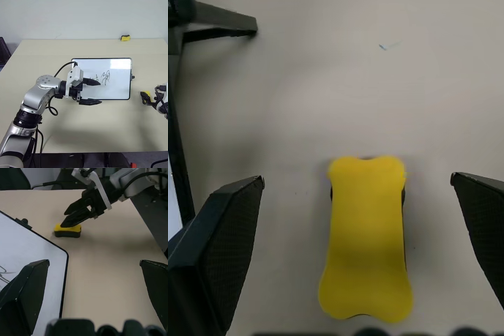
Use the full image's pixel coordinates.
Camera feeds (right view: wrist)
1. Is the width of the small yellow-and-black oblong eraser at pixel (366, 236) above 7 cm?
no
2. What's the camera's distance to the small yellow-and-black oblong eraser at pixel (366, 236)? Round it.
Depth: 12 cm.
